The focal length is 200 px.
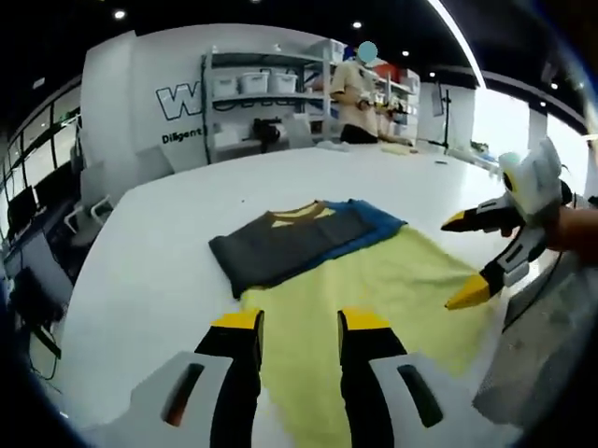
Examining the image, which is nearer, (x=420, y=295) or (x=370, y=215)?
(x=420, y=295)

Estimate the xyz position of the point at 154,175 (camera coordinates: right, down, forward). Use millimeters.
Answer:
(-1332, -432, 1368)

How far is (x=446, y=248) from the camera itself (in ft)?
1.00

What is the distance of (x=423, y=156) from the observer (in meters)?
1.18

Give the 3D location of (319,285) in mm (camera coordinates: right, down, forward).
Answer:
(20, 80, 249)

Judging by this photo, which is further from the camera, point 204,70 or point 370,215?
point 204,70

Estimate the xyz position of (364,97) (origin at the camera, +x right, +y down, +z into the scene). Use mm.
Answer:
(450, -928, 1201)

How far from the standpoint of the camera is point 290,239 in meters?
0.33

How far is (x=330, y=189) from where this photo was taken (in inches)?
21.76

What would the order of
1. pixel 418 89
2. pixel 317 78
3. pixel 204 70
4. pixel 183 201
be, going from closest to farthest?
pixel 183 201 → pixel 204 70 → pixel 317 78 → pixel 418 89

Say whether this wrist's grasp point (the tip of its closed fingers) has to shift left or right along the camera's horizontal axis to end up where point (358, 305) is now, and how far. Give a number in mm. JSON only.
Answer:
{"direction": "right", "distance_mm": 69}

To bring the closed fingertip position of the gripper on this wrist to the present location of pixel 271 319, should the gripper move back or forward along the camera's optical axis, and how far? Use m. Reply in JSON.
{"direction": "forward", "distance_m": 0.078}

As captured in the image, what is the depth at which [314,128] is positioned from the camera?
9.241 ft

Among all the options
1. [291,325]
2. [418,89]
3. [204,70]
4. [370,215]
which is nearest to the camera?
[291,325]

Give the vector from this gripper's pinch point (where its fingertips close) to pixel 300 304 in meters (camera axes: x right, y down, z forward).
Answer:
(-0.001, 0.046, 0.098)

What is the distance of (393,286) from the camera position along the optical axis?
24.2cm

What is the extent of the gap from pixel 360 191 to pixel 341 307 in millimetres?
390

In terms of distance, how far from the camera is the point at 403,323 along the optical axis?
0.19 meters

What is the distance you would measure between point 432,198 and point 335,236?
396 millimetres

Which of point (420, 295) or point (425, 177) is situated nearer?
point (420, 295)

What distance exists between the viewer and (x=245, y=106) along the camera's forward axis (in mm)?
2287

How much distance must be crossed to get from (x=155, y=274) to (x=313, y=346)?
271 millimetres

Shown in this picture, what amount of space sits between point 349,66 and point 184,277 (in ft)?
5.41

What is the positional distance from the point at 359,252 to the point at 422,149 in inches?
69.02

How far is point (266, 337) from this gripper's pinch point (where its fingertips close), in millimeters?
97

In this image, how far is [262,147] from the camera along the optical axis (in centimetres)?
207.2

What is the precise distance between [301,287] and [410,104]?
5.18m
